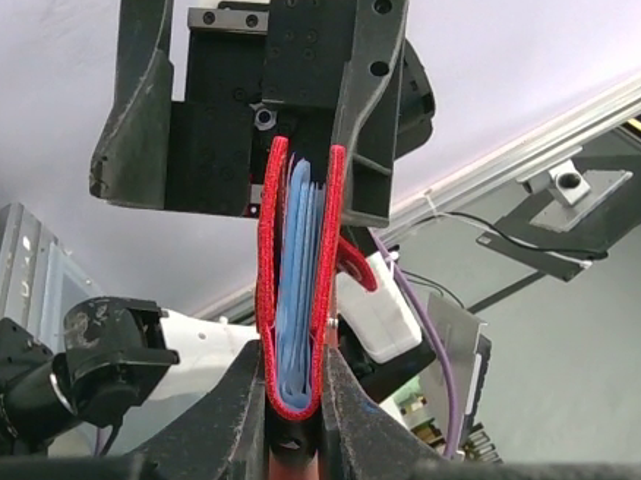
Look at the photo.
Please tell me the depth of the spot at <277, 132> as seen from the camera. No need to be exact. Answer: Measured from the camera, the spot at <277, 132> is 11 in away.
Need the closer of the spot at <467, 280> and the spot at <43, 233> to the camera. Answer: Of the spot at <467, 280> and the spot at <43, 233>, the one in front from the camera's view is the spot at <43, 233>.
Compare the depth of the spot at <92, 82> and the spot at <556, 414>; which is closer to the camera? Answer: Weighing the spot at <92, 82> against the spot at <556, 414> for camera distance, the nearer is the spot at <92, 82>.
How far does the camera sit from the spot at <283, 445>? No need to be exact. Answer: The picture puts the spot at <283, 445> at a depth of 5 in.
